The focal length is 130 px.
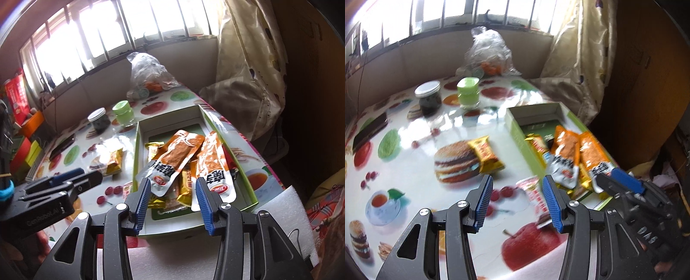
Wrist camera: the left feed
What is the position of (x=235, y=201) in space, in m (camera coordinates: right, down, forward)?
(0.084, 0.074, 0.153)

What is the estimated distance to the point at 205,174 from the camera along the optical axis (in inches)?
6.42

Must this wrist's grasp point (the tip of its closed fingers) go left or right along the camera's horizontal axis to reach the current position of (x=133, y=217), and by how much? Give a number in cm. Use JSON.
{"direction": "left", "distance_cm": 2.5}

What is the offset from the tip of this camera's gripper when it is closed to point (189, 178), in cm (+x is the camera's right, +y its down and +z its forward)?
(2.1, 0.6, 4.5)

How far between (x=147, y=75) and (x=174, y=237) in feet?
1.665

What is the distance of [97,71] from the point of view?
1.677ft

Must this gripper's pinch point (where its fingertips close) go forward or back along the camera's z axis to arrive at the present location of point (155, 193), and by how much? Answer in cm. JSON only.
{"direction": "forward", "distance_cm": 4.1}

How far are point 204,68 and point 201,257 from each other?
74.9cm

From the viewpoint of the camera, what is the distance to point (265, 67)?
36.6cm

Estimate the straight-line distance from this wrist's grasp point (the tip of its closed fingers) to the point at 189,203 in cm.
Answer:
4.4

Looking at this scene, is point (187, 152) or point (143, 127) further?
point (143, 127)

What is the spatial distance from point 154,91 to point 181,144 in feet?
1.277

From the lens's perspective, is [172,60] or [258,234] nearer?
[258,234]

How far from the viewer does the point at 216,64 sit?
0.594 metres

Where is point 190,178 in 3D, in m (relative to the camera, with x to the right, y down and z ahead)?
(0.025, 0.043, 0.174)

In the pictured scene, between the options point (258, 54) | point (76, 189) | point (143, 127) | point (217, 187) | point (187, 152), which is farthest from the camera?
point (258, 54)

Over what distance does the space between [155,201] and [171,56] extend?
0.645 metres

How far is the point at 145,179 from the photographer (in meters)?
0.116

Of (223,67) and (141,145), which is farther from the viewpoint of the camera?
(223,67)

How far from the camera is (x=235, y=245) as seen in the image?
4.4 cm

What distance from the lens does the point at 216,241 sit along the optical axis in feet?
0.392

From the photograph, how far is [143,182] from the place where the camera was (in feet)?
0.368

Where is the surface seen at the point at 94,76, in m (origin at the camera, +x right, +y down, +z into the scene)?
(-0.391, -0.355, 0.517)

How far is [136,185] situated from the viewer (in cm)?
18.1

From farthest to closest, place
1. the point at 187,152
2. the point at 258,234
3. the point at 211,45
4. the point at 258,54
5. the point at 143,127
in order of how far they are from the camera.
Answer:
the point at 211,45 → the point at 258,54 → the point at 143,127 → the point at 187,152 → the point at 258,234

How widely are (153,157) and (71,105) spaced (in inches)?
26.27

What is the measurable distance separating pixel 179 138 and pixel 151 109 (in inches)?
9.18
